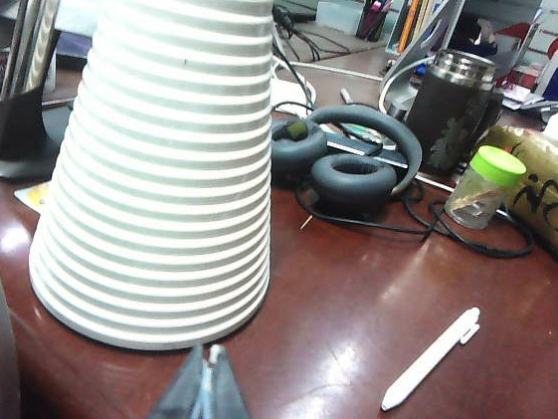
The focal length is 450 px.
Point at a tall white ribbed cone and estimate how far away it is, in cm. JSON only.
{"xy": [163, 140], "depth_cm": 23.8}
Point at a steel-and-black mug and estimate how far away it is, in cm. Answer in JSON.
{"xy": [446, 110], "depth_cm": 55.7}
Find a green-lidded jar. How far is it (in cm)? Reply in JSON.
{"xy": [485, 185], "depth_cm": 47.7}
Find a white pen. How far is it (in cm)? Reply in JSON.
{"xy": [431, 360], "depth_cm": 30.3}
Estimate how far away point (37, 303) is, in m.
0.29
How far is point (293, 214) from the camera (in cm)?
44.8
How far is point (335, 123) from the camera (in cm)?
61.6
